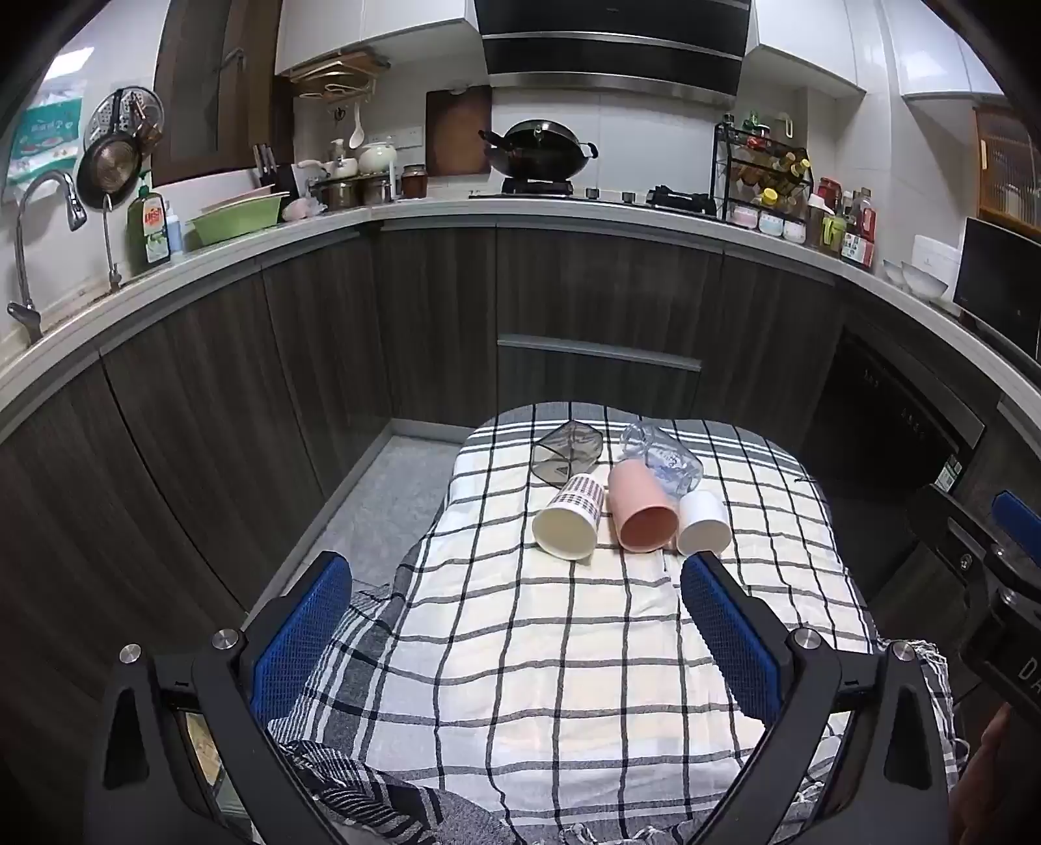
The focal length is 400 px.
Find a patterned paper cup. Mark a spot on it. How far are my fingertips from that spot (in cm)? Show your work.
Where the fingertips would meet: pixel (515, 544), depth: about 13.1 cm
Patterned paper cup: pixel (567, 524), depth: about 42.0 cm
Ahead = object depth - fingertip depth = 42.0 - 13.1 = 28.9 cm
Right of the fingertips: about 5.5 cm
Down from the fingertips: about 5.6 cm
Straight-line distance = sqrt(ahead^2 + right^2 + down^2) = sqrt(28.9^2 + 5.5^2 + 5.6^2) = 29.9 cm
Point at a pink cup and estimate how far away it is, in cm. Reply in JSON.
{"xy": [642, 509], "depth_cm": 41.5}
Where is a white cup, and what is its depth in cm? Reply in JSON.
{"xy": [703, 521], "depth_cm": 40.6}
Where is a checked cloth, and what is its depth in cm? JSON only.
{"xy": [552, 649], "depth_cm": 34.8}
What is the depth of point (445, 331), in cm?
115.7
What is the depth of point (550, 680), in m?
0.320
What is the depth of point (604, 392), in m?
1.161
